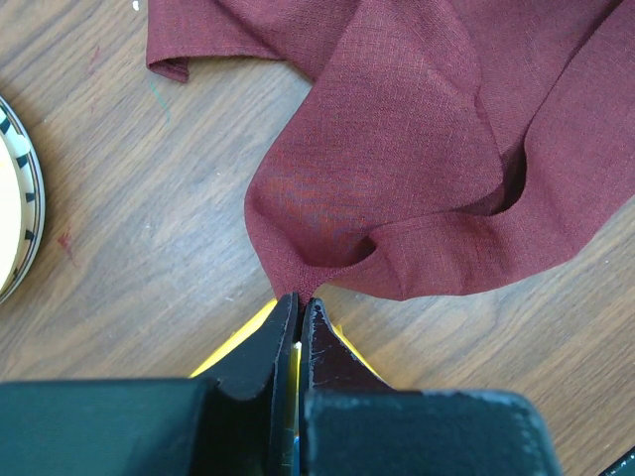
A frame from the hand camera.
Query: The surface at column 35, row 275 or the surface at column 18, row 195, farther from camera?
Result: the surface at column 35, row 275
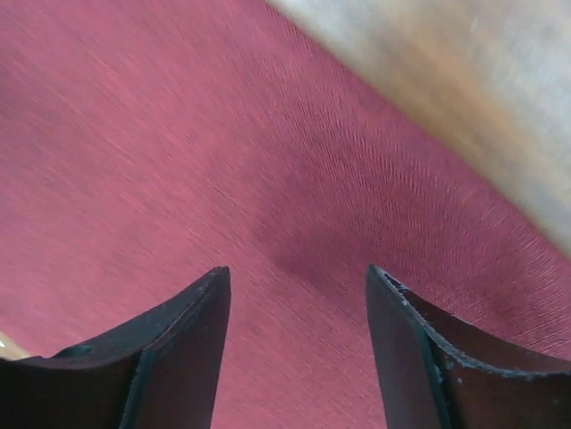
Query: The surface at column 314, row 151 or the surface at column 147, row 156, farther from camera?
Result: the surface at column 147, row 156
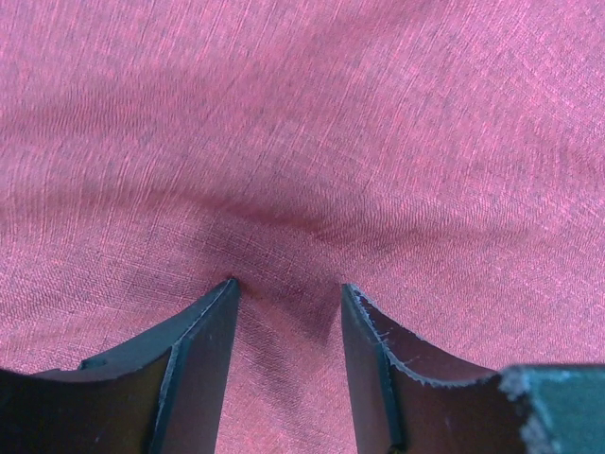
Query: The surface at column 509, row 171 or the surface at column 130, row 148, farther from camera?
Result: the surface at column 509, row 171
